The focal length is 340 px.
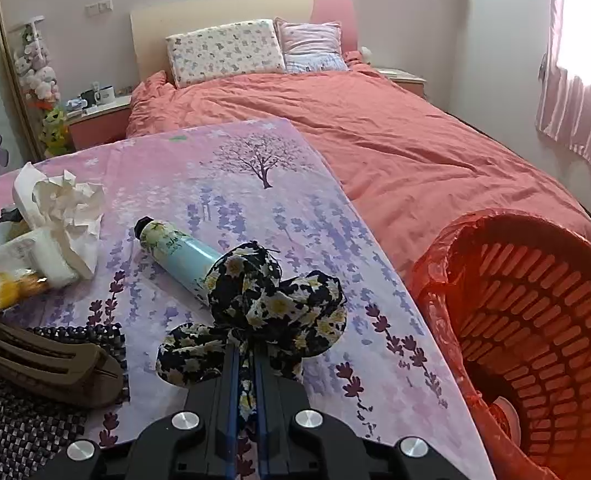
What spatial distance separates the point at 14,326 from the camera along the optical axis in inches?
5.24

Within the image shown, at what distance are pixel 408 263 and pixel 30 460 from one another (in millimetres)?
597

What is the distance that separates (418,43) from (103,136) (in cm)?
246.5

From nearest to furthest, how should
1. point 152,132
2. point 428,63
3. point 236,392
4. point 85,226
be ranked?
point 236,392 < point 85,226 < point 152,132 < point 428,63

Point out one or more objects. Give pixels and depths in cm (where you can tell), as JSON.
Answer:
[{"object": "dark floral scrunchie", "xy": [259, 309], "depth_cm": 11.3}, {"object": "crumpled tissue", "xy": [67, 210], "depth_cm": 20.5}, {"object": "hand cream tube", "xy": [177, 254], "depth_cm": 19.2}, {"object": "orange basket", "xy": [577, 342]}, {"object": "coral bed", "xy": [358, 133], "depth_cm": 112.7}, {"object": "tablecloth", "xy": [303, 221], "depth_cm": 25.1}]

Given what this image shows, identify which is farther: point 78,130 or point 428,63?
point 428,63

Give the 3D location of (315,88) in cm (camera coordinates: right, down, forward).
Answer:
(12.1, -77.4, 161.4)

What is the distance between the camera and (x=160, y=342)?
16.3 cm

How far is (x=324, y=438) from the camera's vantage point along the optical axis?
0.224 feet

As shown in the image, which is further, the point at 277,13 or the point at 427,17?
the point at 427,17

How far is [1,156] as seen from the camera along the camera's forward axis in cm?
138.6

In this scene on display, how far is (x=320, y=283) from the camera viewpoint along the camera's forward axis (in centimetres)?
12.2

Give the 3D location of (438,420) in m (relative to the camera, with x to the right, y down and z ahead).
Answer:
(0.072, 0.083, 0.135)

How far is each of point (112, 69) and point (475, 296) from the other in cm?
231.0

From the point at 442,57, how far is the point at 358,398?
3156 millimetres

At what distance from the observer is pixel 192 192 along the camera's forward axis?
0.928 feet

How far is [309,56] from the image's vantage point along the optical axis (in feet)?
6.31

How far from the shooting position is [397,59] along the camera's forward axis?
2394 mm
